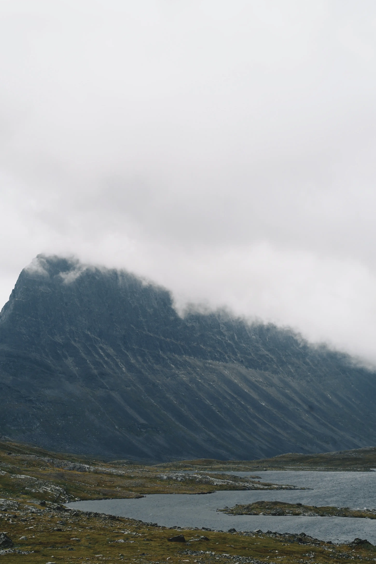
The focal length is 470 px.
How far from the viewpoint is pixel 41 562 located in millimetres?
42338

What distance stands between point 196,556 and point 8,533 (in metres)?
22.6

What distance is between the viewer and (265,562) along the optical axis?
5223cm

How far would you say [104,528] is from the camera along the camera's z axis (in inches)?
2841

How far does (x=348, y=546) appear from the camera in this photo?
66.4m

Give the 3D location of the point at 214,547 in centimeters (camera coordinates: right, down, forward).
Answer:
(327, 3387, 6056)

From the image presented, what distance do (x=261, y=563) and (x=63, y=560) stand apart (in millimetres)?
21056

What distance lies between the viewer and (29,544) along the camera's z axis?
5112 centimetres

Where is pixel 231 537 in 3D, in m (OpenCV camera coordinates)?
(6.26, 38.14, 70.83)

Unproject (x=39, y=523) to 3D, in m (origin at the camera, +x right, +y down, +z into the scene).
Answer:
(-21.46, 34.78, 66.87)

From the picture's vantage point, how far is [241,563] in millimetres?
50112

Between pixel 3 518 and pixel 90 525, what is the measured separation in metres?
13.9

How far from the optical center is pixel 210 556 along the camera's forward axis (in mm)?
53837

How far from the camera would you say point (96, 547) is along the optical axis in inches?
2141

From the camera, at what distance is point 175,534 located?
234 ft
